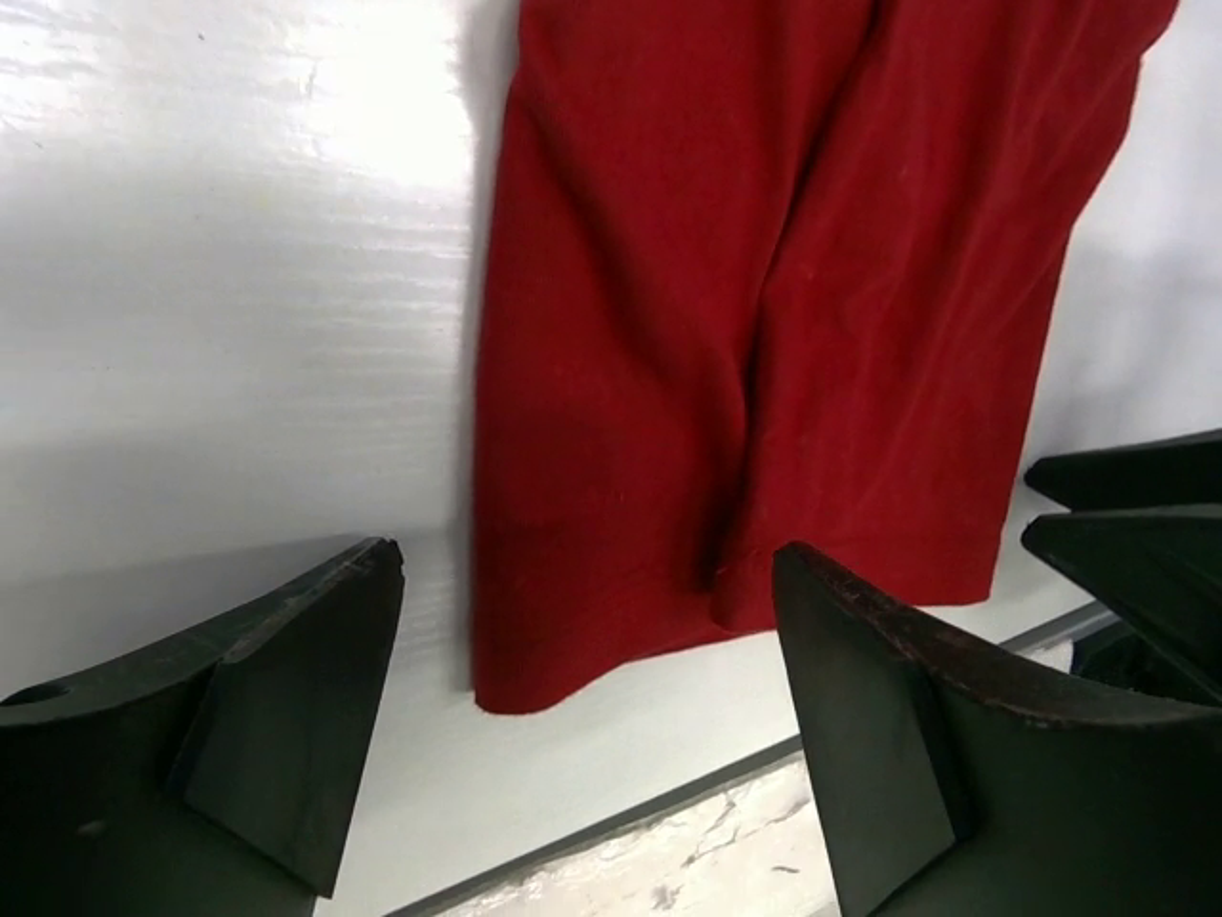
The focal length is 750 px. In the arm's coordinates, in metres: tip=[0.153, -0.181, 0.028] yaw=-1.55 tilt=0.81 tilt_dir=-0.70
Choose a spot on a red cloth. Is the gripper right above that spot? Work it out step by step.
Red cloth: at (783, 218)
Spot straight below the gripper: (544, 524)
Error right in the picture ~ 0.062 m
Error up in the picture ~ 0.063 m
Picture right, in the arm's axes = (cos(yaw), sin(yaw)) = (cos(-1.55), sin(-1.55)) = (0.021, -1.000)
Picture up, in the arm's axes = (-sin(yaw), cos(yaw)) = (1.000, 0.021)
Move = error right * picture right + error up * picture up = 0.062 * (0.021, -1.000) + 0.063 * (1.000, 0.021) = (0.064, -0.061) m
New position = tip + move = (0.153, -0.181) + (0.064, -0.061) = (0.217, -0.242) m
Distance to move = sqrt(0.064**2 + (-0.061)**2) = 0.088 m
Lined up (within 0.02 m)? 0.088 >= 0.02, so no
